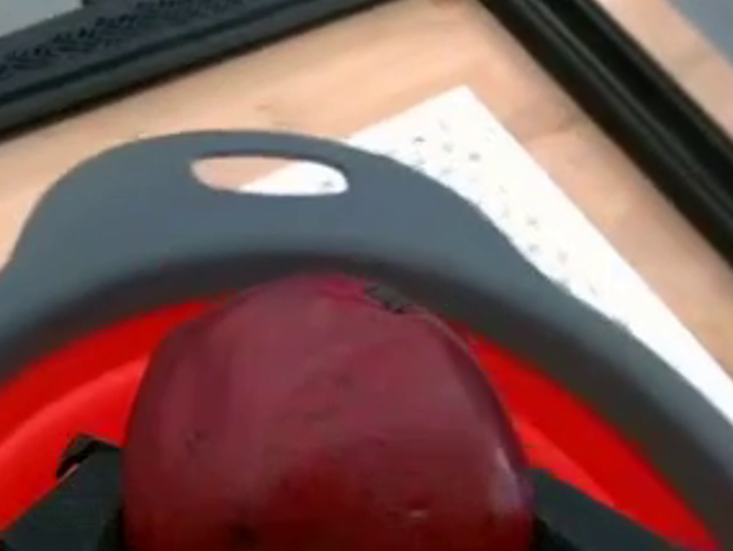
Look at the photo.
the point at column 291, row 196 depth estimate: 171 mm
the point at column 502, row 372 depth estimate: 188 mm
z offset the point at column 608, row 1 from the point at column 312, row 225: 525 mm
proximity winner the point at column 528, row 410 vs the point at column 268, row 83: The point at column 528, row 410
